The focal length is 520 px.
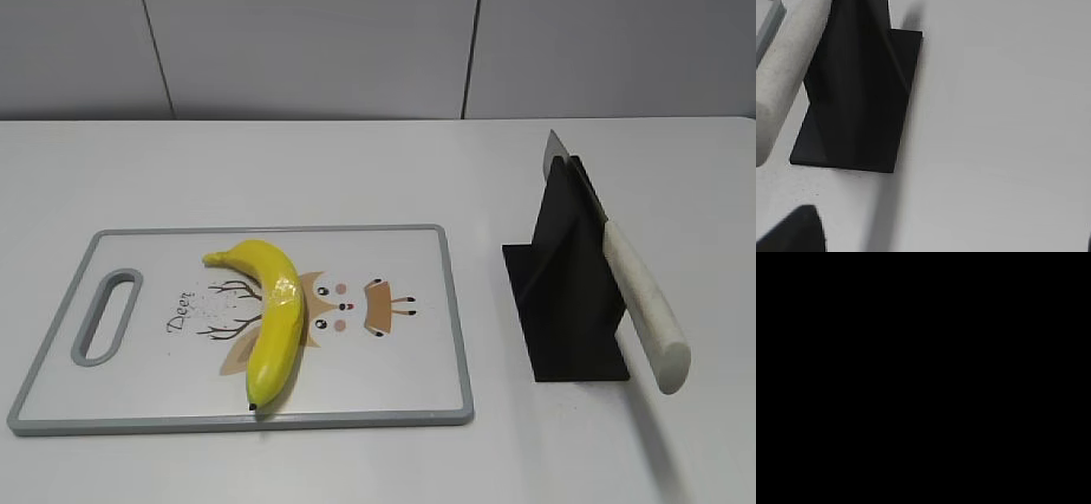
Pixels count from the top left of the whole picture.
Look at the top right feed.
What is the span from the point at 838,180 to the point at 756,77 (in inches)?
6.00

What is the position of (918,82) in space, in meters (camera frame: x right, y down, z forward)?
(-0.004, -0.037, 0.451)

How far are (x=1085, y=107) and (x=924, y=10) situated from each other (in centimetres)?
18.4

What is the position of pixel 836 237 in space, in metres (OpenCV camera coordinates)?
(-0.059, 0.076, 0.362)

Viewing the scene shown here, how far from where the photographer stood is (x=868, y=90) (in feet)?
1.340

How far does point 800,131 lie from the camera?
0.414 meters

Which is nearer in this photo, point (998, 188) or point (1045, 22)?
point (998, 188)

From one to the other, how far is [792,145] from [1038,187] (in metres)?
0.190

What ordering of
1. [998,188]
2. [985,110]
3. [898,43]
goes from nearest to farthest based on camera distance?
1. [998,188]
2. [985,110]
3. [898,43]

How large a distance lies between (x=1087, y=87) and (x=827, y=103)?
8.85 inches

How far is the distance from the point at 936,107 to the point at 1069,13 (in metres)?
0.176

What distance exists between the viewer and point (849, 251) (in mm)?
355

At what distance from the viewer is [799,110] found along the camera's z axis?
0.435 meters

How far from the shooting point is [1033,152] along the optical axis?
40.0 centimetres

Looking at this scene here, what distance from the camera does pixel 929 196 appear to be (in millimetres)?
379

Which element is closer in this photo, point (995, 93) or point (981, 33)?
point (995, 93)

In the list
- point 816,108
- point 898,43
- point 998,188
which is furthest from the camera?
point 898,43

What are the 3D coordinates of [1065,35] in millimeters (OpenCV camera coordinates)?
(133, -84, 482)

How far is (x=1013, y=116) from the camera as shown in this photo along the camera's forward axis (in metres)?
0.423

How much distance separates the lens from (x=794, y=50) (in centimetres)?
26.8

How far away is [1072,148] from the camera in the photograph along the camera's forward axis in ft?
1.313

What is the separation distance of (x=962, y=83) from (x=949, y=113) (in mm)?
36

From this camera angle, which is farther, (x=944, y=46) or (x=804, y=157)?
(x=944, y=46)
